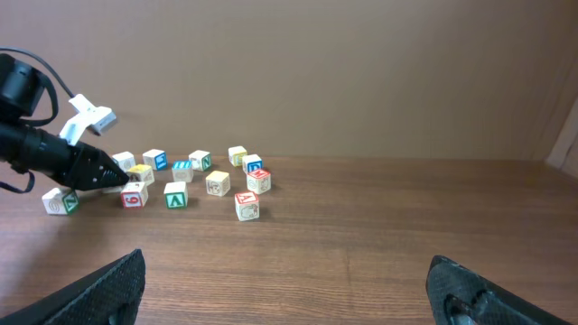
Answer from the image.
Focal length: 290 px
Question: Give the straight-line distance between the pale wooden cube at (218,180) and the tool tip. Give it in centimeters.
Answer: Approx. 40.5 cm.

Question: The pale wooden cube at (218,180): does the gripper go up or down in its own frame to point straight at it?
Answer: Down.

